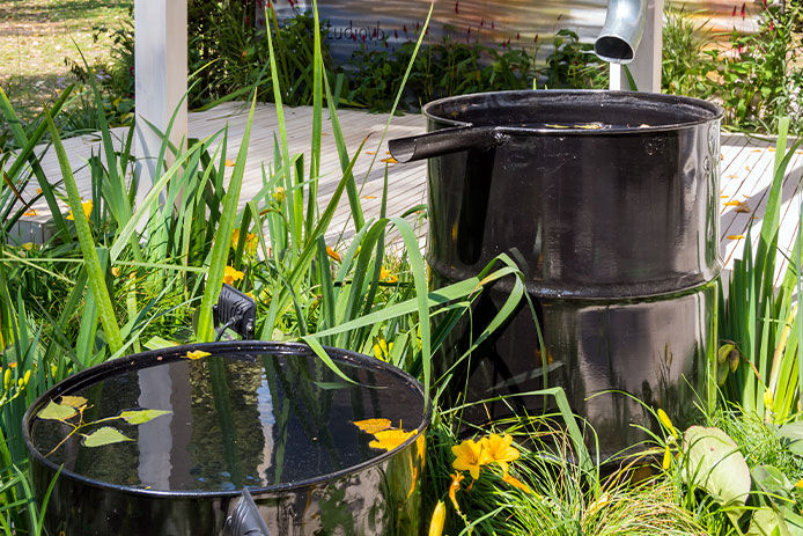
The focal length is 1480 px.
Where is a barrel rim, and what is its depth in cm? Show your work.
Location: (223, 351)
Opposite edges: (22, 420), (428, 406)
Size in pixels = √((428 - 22)² + (420 - 406)²) = 406 px
Physical size ≈ 62.9 cm
Depth = focal length · physical size / size in pixels = 1480 · 62.9 / 406 = 229.3 cm
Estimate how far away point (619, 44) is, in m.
3.147
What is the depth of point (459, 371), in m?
2.741
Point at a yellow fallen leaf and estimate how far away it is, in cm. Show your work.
Location: (390, 439)
Opposite edges: (368, 445), (414, 432)
Size in pixels = √((414 - 368)² + (445 - 432)²) = 48 px
Physical size ≈ 6.8 cm
Depth = focal length · physical size / size in pixels = 1480 · 6.8 / 48 = 209.7 cm
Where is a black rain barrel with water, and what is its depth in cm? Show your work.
Location: (577, 247)
Opposite edges: (532, 94), (636, 441)
Size in pixels = √((636 - 532)² + (441 - 94)²) = 362 px
Physical size ≈ 63.6 cm
Depth = focal length · physical size / size in pixels = 1480 · 63.6 / 362 = 260.0 cm
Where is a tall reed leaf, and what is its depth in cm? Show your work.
Location: (223, 236)
Opposite edges: (200, 340), (256, 93)
Size in pixels = √((256 - 200)² + (340 - 93)²) = 253 px
Physical size ≈ 44.3 cm
Depth = focal length · physical size / size in pixels = 1480 · 44.3 / 253 = 259.1 cm
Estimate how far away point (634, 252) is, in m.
2.570
